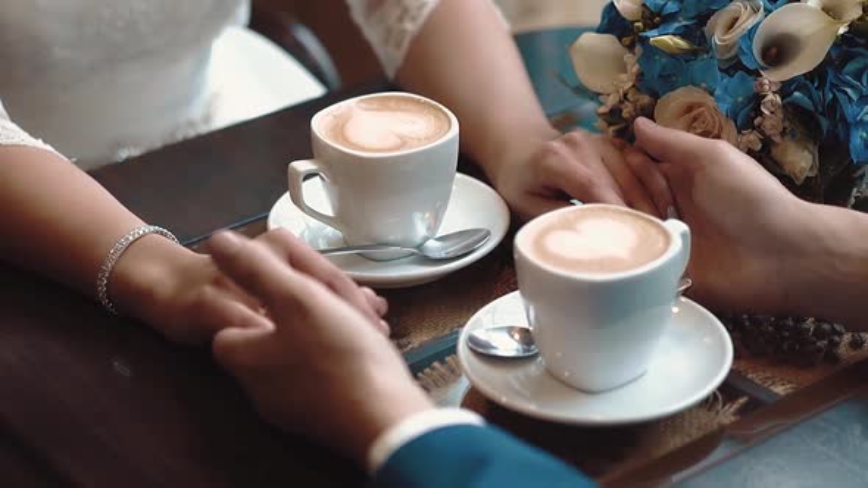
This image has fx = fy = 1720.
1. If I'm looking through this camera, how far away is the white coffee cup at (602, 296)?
89 cm.
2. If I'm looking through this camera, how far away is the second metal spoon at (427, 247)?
109 cm.
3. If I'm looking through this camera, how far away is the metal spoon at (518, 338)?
98 cm.
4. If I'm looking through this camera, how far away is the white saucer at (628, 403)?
93 cm.
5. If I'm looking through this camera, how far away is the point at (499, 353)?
96 cm.
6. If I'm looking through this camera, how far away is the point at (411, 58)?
137 cm.
